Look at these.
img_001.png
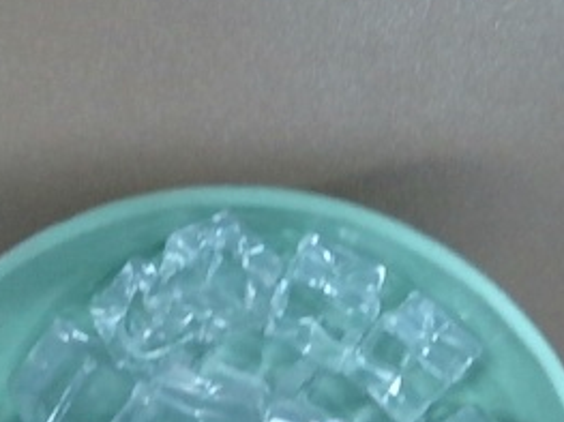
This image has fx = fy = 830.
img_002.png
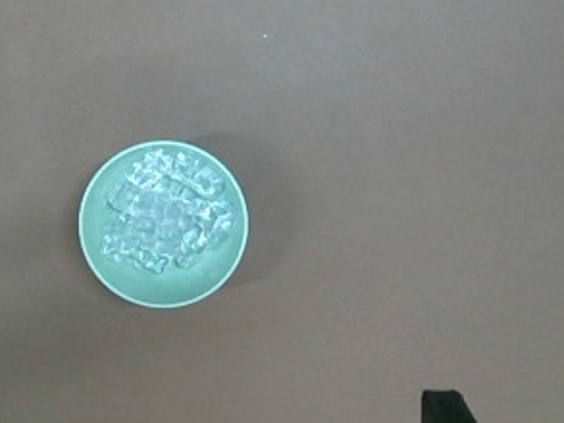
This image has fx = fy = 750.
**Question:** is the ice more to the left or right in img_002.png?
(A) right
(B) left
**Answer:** (B) left

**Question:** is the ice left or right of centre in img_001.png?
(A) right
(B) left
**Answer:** (A) right

